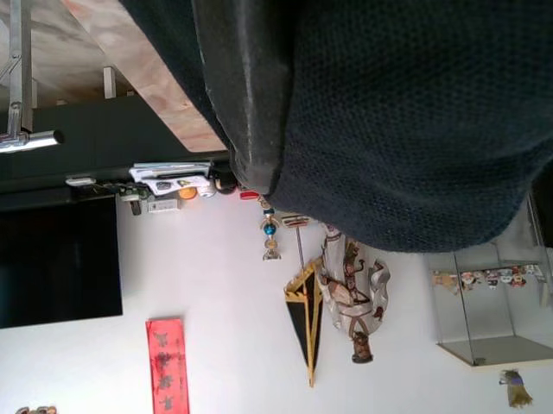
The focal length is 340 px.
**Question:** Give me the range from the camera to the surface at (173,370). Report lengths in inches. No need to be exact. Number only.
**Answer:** 66

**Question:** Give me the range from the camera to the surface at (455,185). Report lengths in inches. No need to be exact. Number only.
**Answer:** 3

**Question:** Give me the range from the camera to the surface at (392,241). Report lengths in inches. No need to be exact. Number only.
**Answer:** 3

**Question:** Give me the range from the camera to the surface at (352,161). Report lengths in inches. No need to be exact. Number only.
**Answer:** 3

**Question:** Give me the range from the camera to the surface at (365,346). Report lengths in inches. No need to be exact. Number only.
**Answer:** 61

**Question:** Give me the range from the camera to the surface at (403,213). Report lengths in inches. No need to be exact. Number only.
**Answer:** 3

